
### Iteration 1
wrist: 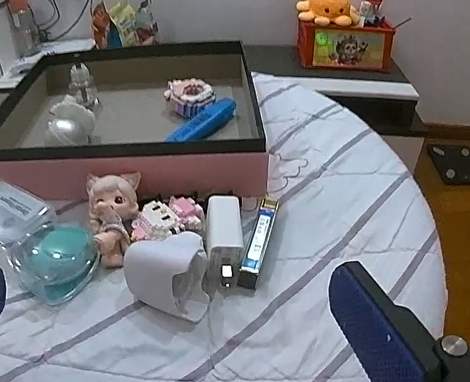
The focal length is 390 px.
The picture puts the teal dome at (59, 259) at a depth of 0.258 m.

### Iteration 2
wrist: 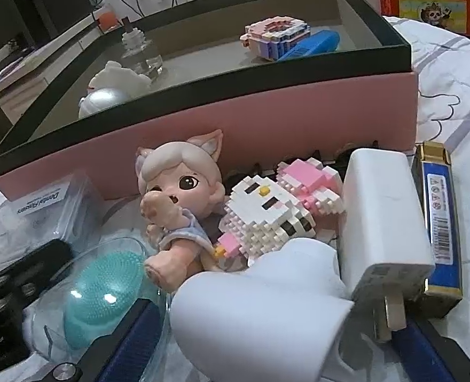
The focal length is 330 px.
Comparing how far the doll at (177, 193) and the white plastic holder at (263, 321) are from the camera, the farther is the doll.
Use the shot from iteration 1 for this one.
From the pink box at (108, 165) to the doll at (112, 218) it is 0.052 m.
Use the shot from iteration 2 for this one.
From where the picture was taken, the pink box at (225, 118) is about 0.157 m away.
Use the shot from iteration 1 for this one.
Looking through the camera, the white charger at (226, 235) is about 0.267 m away.
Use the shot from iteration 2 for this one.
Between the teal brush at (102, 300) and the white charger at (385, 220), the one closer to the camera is the white charger.
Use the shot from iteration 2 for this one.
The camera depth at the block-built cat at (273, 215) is 0.123 m.
